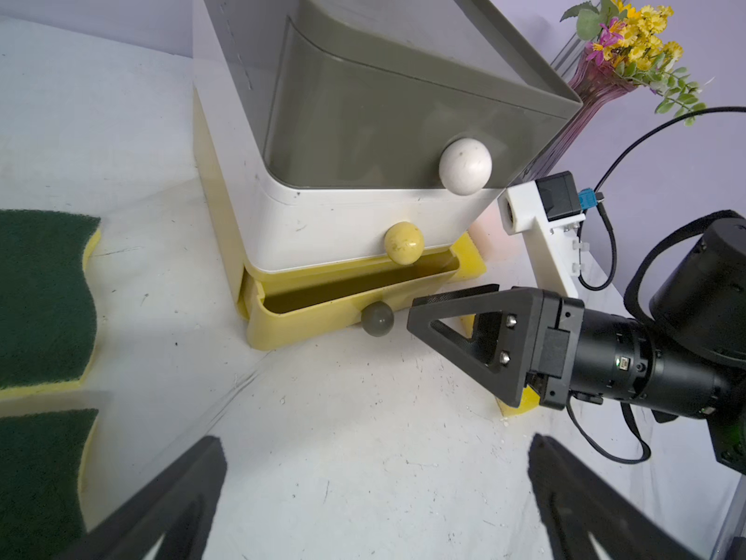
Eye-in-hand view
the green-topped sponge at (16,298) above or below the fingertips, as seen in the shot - above
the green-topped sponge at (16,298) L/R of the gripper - left
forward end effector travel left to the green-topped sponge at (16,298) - 3.8 in
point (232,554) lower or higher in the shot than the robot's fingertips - lower
